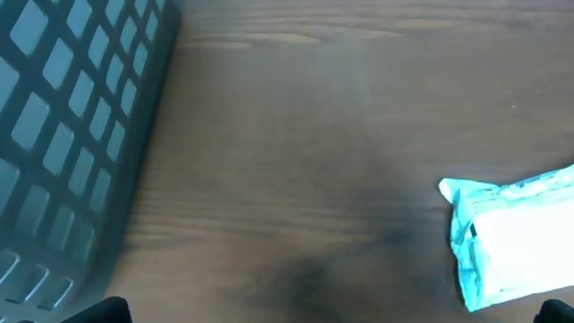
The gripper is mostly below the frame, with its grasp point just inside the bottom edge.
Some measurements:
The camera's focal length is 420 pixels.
Operator: Straight-line distance, gripper fingertips to the wipes pack seen at (559, 231), in inches?
Robot: approx. 7.7 inches
